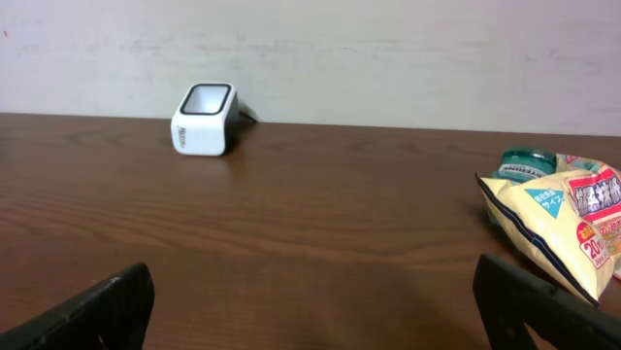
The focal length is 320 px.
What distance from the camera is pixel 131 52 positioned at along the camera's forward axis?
57.2cm

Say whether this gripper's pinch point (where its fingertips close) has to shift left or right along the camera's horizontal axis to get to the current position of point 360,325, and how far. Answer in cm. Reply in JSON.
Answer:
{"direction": "right", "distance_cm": 4.4}

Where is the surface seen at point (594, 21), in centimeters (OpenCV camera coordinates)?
(43.1, -22.8, 47.0)

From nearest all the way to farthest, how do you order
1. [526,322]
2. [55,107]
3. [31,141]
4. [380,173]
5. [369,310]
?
1. [526,322]
2. [369,310]
3. [380,173]
4. [31,141]
5. [55,107]

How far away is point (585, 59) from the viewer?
0.499m

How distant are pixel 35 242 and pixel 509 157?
0.594 m

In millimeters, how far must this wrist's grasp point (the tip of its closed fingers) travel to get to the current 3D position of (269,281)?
218

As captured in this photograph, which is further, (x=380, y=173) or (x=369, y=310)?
(x=380, y=173)

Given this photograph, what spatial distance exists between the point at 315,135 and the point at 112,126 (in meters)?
0.401

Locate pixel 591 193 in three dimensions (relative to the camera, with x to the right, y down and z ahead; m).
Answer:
(0.270, 0.019, 0.297)

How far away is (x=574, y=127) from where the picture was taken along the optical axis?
559mm

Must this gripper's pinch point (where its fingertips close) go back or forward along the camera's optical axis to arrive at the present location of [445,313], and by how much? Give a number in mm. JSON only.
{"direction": "forward", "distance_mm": 172}

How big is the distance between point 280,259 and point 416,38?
413 mm

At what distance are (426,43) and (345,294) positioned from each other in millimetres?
423

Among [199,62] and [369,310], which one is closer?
[369,310]

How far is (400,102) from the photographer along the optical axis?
0.569 meters

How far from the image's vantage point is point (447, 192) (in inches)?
16.50

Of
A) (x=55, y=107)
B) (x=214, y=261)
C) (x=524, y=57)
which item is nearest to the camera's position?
(x=214, y=261)

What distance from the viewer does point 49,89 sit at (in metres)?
0.638

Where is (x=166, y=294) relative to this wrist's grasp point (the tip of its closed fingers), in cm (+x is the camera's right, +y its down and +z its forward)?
(-12.9, 7.5, 19.2)

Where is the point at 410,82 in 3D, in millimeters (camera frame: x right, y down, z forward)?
(180, -159, 548)

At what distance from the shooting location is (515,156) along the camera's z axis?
0.432 meters

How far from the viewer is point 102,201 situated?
402 mm

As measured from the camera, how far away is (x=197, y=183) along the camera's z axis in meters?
0.441

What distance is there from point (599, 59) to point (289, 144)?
0.514 meters

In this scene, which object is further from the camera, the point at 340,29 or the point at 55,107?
the point at 55,107

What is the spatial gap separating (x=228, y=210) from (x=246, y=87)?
0.280m
